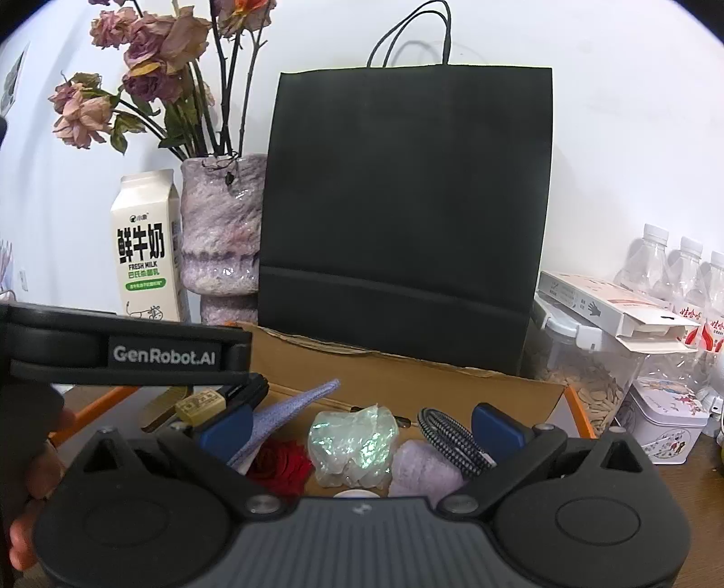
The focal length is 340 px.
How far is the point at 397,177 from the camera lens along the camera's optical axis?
0.832 feet

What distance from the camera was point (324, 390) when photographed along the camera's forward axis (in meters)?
0.24

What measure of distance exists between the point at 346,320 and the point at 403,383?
77 mm

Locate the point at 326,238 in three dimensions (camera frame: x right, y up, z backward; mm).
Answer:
(-33, 79, -292)

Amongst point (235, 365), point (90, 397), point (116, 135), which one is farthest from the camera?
point (90, 397)

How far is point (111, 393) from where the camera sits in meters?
0.19

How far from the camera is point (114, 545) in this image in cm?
3.5

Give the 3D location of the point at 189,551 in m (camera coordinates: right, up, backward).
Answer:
(-0.028, -0.036, -0.039)

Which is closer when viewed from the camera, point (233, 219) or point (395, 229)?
point (395, 229)

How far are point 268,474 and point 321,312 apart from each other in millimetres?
157

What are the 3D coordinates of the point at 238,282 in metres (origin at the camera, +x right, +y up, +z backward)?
(-0.128, 0.044, -0.325)

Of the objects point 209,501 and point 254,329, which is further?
point 254,329

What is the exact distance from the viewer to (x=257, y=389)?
262 mm

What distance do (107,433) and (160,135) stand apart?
1.166 ft

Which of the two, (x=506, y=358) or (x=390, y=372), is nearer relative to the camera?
(x=506, y=358)

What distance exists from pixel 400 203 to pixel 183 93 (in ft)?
0.76

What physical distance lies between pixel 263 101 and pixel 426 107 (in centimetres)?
26.0

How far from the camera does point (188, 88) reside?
0.22 m

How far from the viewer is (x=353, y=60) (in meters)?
0.31

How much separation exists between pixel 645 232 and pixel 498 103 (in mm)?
230

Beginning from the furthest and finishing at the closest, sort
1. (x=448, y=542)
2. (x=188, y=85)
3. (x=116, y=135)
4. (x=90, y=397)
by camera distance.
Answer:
(x=90, y=397) → (x=116, y=135) → (x=188, y=85) → (x=448, y=542)

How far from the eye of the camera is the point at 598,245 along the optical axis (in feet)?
1.02

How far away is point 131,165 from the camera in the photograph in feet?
1.52
